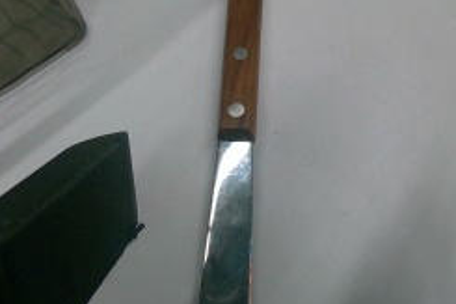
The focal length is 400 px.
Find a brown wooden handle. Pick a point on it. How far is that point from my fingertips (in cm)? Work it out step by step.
Where the fingertips would meet: at (327, 142), depth ≈ 11.2 cm
Brown wooden handle: at (244, 4), depth ≈ 17.7 cm
Ahead = object depth - fingertip depth = 17.7 - 11.2 = 6.5 cm
Right of the fingertips ≈ -3.0 cm
Down from the fingertips ≈ -5.7 cm
Distance = √(ahead² + right² + down²) = √(6.5² + (-3.0)² + (-5.7)²) = 9.2 cm
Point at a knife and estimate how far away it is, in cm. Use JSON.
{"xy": [226, 284], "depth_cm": 11.7}
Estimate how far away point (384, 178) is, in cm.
14.2
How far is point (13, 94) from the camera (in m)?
0.159
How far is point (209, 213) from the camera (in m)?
0.132
